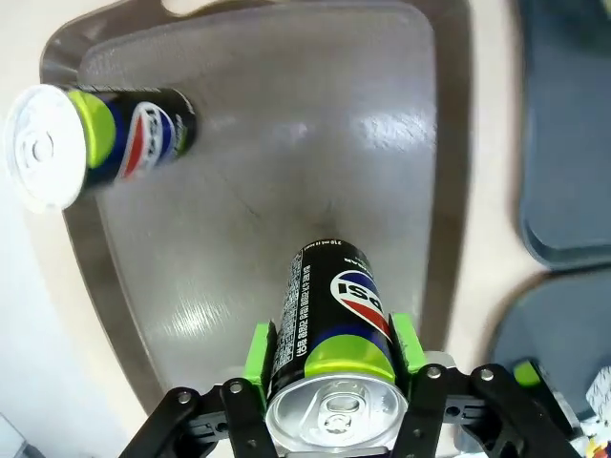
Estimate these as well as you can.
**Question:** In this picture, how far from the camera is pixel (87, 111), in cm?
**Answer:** 10.2

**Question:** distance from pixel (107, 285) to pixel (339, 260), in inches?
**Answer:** 8.0

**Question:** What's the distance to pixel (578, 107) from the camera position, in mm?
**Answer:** 186

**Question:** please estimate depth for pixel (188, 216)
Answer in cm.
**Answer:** 23.7

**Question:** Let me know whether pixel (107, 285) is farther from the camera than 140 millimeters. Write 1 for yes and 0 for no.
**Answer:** 1

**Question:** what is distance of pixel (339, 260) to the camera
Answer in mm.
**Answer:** 178

